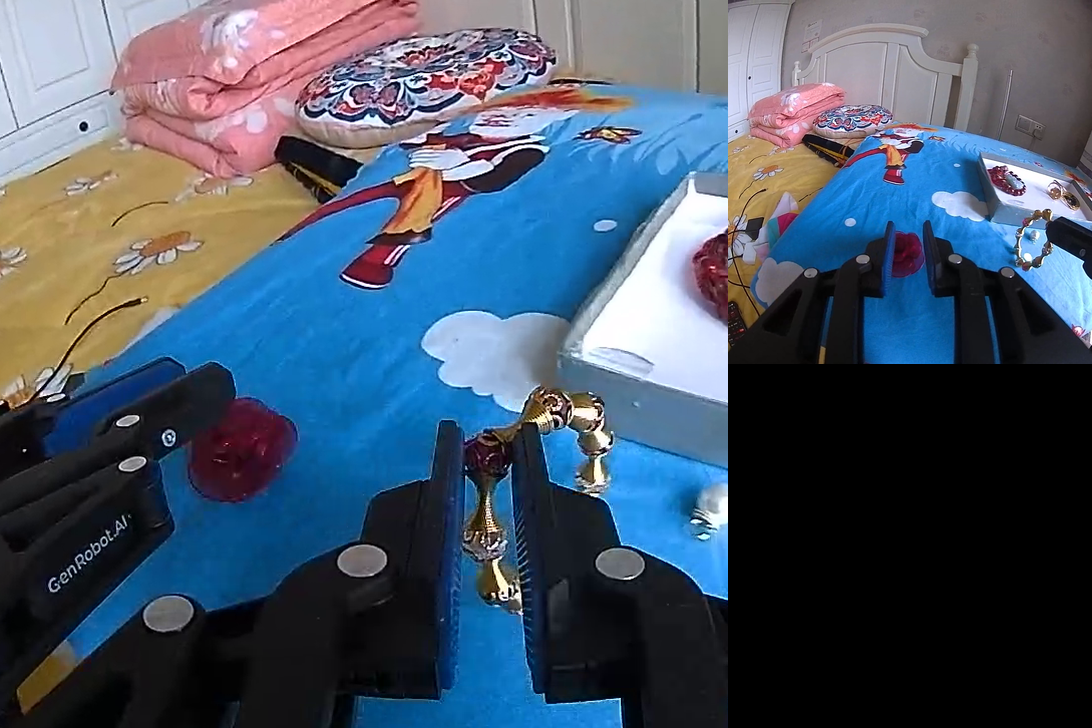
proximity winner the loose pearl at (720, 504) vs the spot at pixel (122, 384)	loose pearl at (720, 504)
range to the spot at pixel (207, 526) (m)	0.226
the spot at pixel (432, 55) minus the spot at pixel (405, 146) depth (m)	0.354
